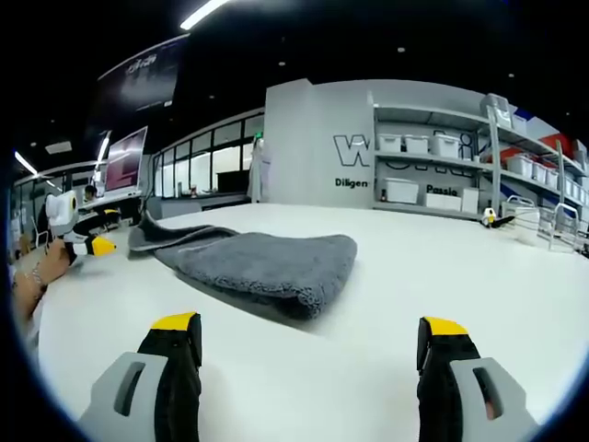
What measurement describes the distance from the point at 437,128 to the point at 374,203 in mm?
1518

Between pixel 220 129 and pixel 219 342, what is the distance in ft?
16.65

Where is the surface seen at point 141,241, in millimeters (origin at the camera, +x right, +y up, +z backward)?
(-326, -24, -284)

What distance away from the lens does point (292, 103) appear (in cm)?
255.3

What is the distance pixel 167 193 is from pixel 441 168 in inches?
283.33

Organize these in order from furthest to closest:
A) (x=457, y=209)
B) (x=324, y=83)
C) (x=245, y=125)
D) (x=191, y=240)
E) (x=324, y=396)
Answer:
(x=245, y=125), (x=324, y=83), (x=457, y=209), (x=191, y=240), (x=324, y=396)

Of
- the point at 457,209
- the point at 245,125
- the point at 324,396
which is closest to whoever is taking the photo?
the point at 324,396

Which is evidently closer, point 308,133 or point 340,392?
point 340,392

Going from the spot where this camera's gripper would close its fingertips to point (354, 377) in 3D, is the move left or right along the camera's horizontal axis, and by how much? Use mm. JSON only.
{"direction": "right", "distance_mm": 21}

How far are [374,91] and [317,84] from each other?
2.897 feet

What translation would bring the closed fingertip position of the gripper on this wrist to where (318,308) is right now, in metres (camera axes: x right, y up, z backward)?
(0.000, -0.011, -0.029)

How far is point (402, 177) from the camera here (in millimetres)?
2300

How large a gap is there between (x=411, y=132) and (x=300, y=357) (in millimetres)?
2824

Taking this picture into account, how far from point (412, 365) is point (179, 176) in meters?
6.43

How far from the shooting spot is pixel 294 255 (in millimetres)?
248

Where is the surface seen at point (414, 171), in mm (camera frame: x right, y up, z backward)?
(1428, 759, -2217)

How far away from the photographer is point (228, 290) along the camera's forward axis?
0.20 meters

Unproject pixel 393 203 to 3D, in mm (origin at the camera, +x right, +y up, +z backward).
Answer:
(968, 282, -2011)

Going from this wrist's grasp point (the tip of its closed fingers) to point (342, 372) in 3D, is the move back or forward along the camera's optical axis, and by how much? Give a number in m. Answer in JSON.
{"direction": "back", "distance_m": 0.023}

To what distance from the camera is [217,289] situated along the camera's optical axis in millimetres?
208

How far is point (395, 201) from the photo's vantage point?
2072mm

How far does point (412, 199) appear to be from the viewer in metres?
1.99

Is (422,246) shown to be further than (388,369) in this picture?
Yes

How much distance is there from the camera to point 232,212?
2.844 feet

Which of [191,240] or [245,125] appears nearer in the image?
[191,240]

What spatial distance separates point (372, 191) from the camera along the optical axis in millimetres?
1923

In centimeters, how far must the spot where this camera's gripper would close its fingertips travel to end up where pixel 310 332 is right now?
3.9
